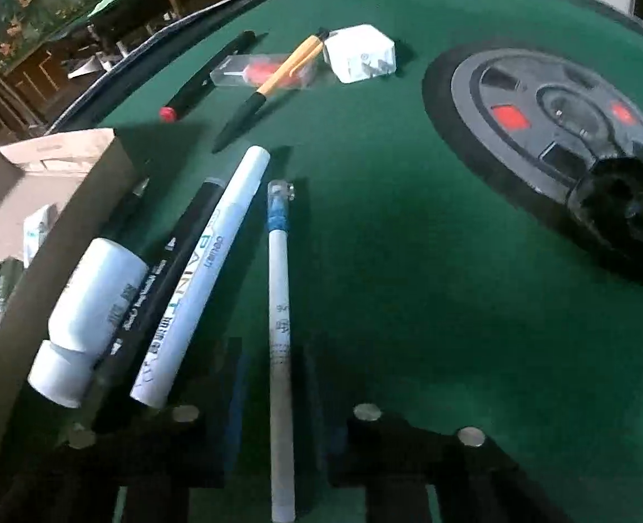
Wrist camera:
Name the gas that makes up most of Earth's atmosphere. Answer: Nitrogen
Quick check: how far is the point at (154, 49) from the thin white pen at (281, 306), in millimeters? A rough figure will do. Write numbers in words. Answer: four hundred five millimetres
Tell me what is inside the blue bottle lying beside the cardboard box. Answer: The bottle is white; its contents aren't visible.
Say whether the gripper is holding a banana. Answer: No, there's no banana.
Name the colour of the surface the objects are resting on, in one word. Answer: Green
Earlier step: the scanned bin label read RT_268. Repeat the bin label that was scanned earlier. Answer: RT_268
